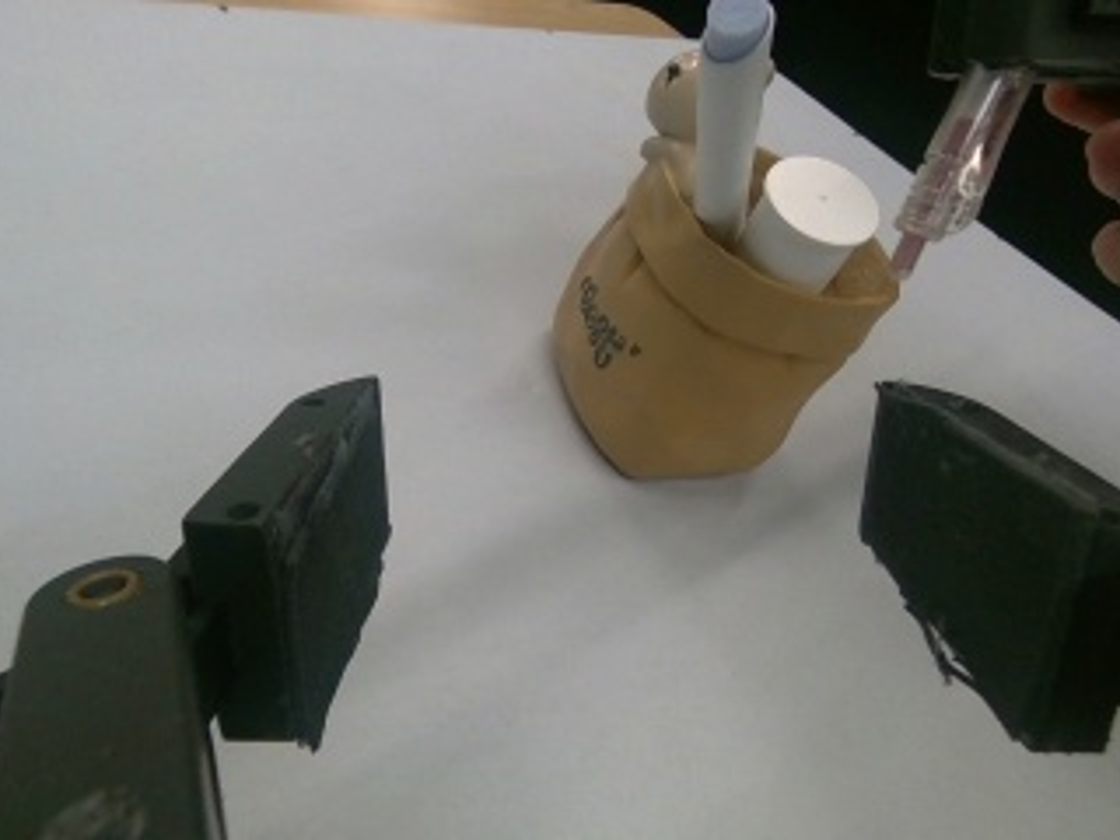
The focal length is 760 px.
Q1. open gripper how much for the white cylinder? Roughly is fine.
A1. The white cylinder measures 24 mm across.

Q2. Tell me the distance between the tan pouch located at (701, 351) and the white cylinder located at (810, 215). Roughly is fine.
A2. The segment joining the tan pouch and the white cylinder has a length of 42 mm.

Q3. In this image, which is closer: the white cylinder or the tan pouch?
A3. Between the tan pouch and the white cylinder, the nearer to the camera turns out to be the white cylinder.

